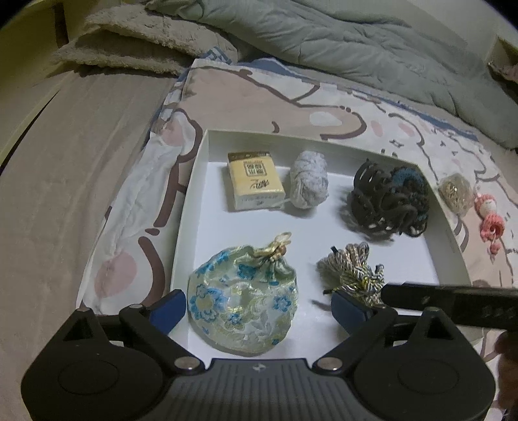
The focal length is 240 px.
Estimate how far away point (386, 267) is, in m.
0.25
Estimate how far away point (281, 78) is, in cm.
41.9
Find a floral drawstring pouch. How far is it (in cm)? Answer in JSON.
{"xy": [243, 298], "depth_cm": 18.3}
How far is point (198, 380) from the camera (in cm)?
5.4
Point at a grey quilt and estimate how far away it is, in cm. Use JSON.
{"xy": [356, 42], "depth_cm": 53.4}
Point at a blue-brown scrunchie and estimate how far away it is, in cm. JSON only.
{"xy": [410, 181], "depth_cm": 26.8}
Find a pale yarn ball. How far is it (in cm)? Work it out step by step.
Position in the image: (309, 180)
Edges: (289, 180), (328, 180)
Size in pixels = 328 - 289 = 39 px
Real size ≈ 4.4 cm
Depth = focal length · real size / size in pixels = 240 · 4.4 / 39 = 27.1 cm
